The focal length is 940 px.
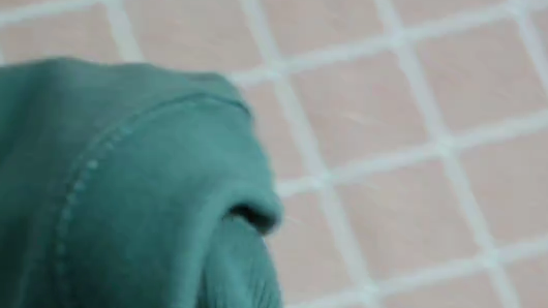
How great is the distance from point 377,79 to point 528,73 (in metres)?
0.05

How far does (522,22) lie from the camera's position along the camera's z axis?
345 mm

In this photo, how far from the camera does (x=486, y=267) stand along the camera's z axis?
0.32 metres

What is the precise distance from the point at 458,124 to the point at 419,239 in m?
0.04

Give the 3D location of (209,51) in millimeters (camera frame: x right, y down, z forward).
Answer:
(-22, -34, 316)

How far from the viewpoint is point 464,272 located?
31.7 cm

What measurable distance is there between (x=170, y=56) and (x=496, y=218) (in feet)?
0.40

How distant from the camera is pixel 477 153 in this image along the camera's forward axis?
0.33 meters

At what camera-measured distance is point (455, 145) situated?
32.8 centimetres

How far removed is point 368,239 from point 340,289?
0.064 feet

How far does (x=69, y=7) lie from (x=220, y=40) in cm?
5.1

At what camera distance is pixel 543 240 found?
0.33m

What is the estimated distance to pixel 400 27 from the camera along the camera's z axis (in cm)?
33.4

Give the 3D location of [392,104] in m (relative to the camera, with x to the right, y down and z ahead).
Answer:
(0.040, -0.016, 0.327)

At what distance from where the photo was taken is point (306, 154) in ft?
1.04

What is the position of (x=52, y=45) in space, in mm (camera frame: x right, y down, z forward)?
(-72, -36, 304)

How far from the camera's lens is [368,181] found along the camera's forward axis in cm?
31.8
